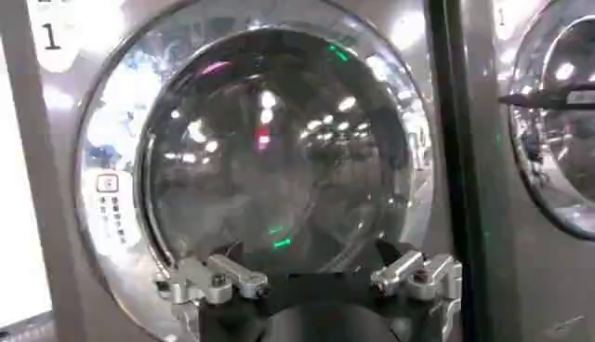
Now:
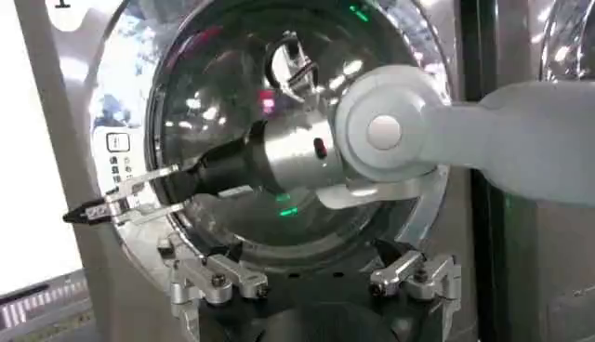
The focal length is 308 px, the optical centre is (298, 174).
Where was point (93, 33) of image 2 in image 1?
[84, 73]
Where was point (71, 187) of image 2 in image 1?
[48, 228]
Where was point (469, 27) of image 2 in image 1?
[443, 68]
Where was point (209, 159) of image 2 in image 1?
moved
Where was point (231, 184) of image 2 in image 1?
moved
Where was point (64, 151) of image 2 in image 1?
[46, 190]
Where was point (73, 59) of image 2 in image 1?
[61, 99]
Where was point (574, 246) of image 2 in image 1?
[550, 272]
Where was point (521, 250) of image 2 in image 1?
[502, 278]
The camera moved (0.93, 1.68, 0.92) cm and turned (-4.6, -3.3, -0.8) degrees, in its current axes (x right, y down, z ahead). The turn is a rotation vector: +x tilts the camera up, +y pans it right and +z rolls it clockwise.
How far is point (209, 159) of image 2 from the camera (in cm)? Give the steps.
Match in image 1: it moved, so can't triangulate
Depth ≈ 27.9 cm
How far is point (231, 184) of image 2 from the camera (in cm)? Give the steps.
Match in image 1: it moved, so can't triangulate
Depth ≈ 27.8 cm
